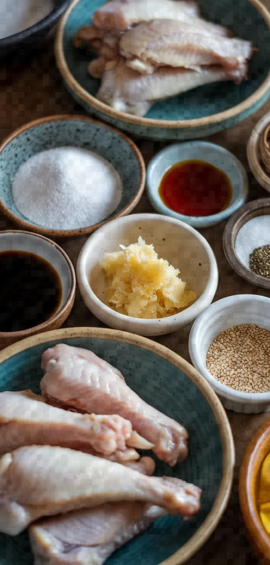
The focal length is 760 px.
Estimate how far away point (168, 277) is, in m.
0.486
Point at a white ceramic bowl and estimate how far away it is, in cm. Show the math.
Pixel: (167, 248)
Opposite edges: (77, 271), (217, 265)
Span in pixels = √((217 − 77)² + (271 − 265)²) = 140 px
True span ≈ 9.3 cm
Distance from the camera = focal length × true span / span in pixels = 760 × 9.3 / 140 = 50.5 cm
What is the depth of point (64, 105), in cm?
60.4
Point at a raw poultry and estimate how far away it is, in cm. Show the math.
Pixel: (152, 85)
Opposite edges: (97, 93), (245, 71)
Span in pixels = √((245 − 97)² + (93 − 71)²) = 150 px
True span ≈ 11.2 cm
Distance from the camera = focal length × true span / span in pixels = 760 × 11.2 / 150 = 56.7 cm
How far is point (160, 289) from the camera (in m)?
0.485
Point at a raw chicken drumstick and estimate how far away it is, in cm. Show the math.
Pixel: (108, 398)
Opposite edges: (43, 355), (186, 448)
Span in pixels = √((186 − 43)² + (448 − 355)²) = 171 px
True span ≈ 9.6 cm
Distance from the camera = focal length × true span / span in pixels = 760 × 9.6 / 171 = 42.7 cm
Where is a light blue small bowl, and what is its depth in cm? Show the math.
Pixel: (207, 157)
Opposite edges: (147, 170), (248, 186)
Span in pixels = √((248 − 147)² + (186 − 170)²) = 102 px
True span ≈ 7.5 cm
Distance from the camera = focal length × true span / span in pixels = 760 × 7.5 / 102 = 55.9 cm
